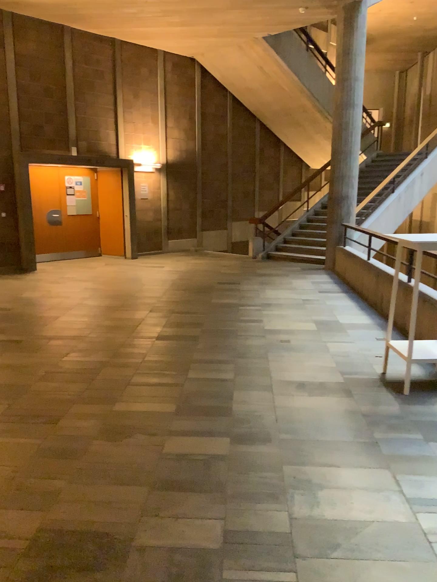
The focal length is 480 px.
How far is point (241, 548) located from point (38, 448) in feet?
4.72

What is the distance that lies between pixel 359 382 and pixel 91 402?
2.11m

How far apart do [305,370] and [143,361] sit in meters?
1.44

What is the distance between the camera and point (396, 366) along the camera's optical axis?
164 inches

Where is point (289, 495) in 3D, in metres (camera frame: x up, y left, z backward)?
(-1.07, -0.36, -2.45)

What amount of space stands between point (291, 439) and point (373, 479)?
57 cm

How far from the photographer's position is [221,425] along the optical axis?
10.5ft

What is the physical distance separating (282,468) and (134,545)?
93 centimetres

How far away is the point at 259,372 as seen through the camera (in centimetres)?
411

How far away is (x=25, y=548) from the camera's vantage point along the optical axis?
209cm

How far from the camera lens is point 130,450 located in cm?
288

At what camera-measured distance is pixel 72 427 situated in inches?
124

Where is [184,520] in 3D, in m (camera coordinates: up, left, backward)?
(-1.10, 0.15, -2.26)

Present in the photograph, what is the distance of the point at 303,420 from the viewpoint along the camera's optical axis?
3.26 m

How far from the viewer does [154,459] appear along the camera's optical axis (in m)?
2.78

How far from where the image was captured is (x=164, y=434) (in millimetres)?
3070

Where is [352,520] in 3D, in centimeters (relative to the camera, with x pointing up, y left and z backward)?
(-111, -63, -227)
